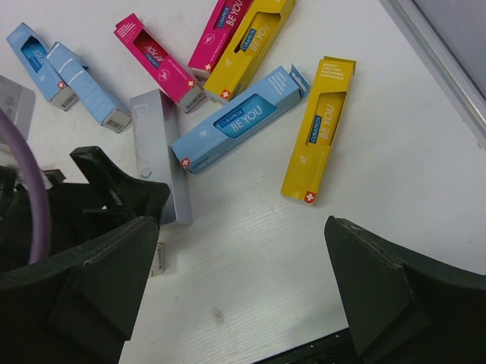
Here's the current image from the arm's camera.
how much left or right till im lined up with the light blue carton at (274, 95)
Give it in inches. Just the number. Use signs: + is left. -1.6
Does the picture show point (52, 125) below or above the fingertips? above
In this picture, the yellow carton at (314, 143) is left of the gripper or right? right
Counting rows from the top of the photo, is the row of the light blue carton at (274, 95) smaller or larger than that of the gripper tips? smaller
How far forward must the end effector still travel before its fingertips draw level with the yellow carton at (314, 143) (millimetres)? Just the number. 148
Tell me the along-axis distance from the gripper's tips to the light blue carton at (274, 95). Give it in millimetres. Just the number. 203
